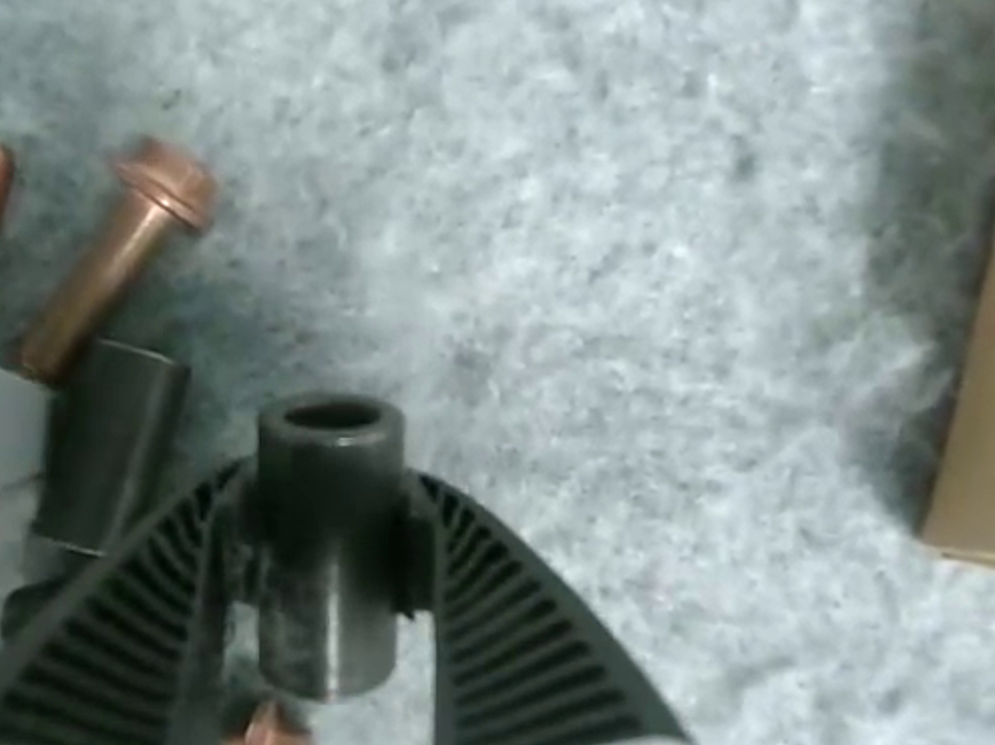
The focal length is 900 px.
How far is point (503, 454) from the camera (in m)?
0.15
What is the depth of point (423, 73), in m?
0.17
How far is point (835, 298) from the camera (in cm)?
15.6
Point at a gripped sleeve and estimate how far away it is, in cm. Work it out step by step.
Pixel: (330, 541)
Endpoints: (330, 394), (330, 701)
Span in the image = 701 − 394 = 307 px
Physical span ≈ 4.0 cm
Distance = focal length × physical span / span in the image = 900 × 4.0 / 307 = 11.7 cm
